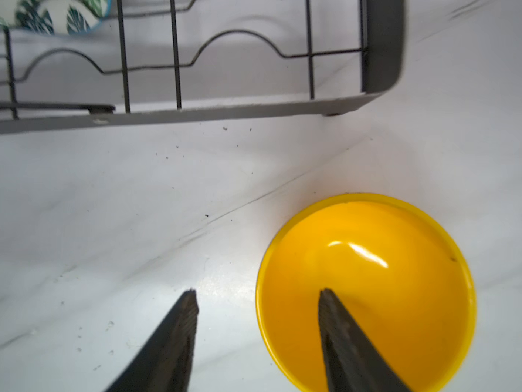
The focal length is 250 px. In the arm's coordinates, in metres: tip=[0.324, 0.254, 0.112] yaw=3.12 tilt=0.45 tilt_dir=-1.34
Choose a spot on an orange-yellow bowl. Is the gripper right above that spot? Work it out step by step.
Orange-yellow bowl: pixel (361, 245)
Spot straight below the gripper: (261, 258)
Offset right in the image ≈ 0.067 m
Offset up in the image ≈ -0.007 m (measured in the arm's xy plane; from this camera angle, the point appears above the landing spot)
Image right, in the arm's axes = (cos(yaw), sin(yaw)) = (cos(3.12), sin(3.12)) = (-1.000, 0.022)
Image up, in the arm's axes = (-sin(yaw), cos(yaw)) = (-0.022, -1.000)
Move = offset right × image right + offset up × image up = 0.067 × (-1.000, 0.022) + (-0.007) × (-0.022, -1.000) = (-0.067, 0.008) m
New position = tip + move = (0.324, 0.254) + (-0.067, 0.008) = (0.257, 0.262) m
Length of the move = √((-0.067)² + 0.008²) = 0.067 m
Lined up (within 0.02 m)? 0.067 ≥ 0.02, so no
